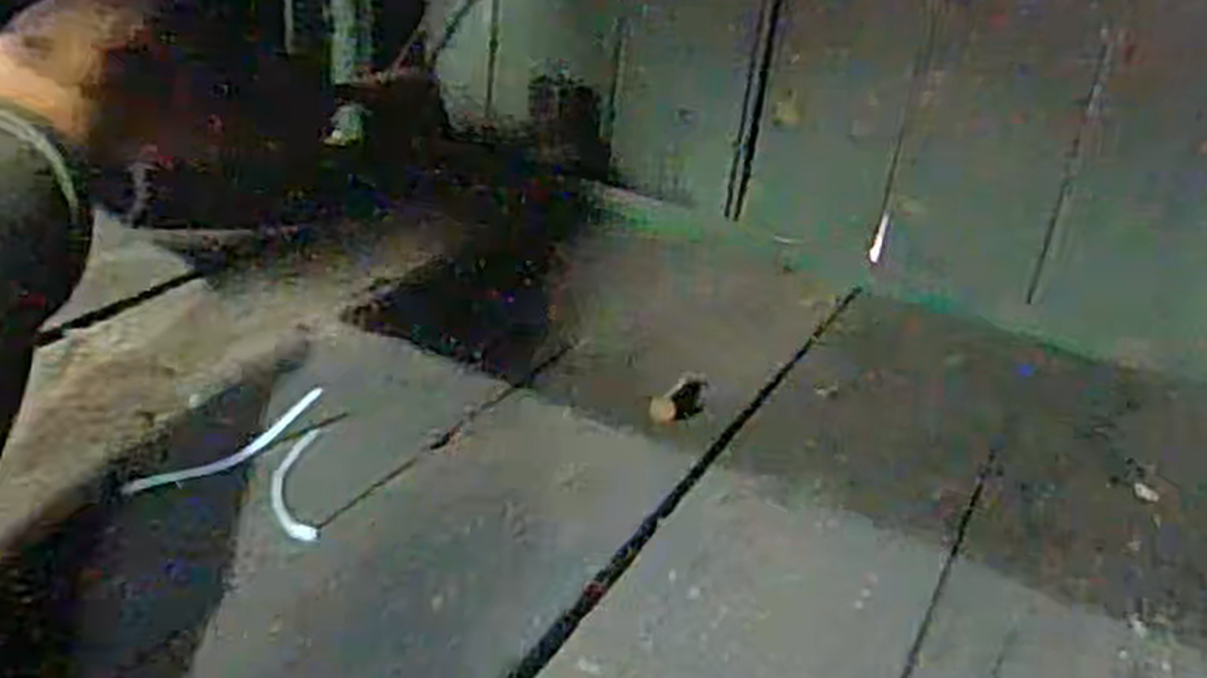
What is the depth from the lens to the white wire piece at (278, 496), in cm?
37.7
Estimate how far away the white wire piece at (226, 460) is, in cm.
38.1
